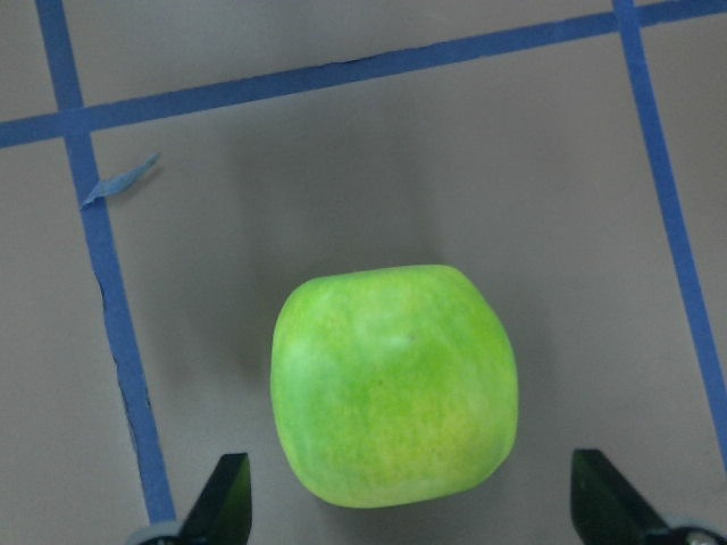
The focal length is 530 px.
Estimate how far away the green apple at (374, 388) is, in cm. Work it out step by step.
Physical size ≈ 8.3 cm
Endpoints: (271, 402), (516, 370)
Size in the image = √((516 - 271)² + (402 - 370)²) = 247 px
Distance = focal length · physical size / size in the image = 530 · 8.3 / 247 = 17.8 cm
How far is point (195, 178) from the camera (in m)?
0.21
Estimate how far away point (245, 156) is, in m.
0.21
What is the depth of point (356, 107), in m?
0.22
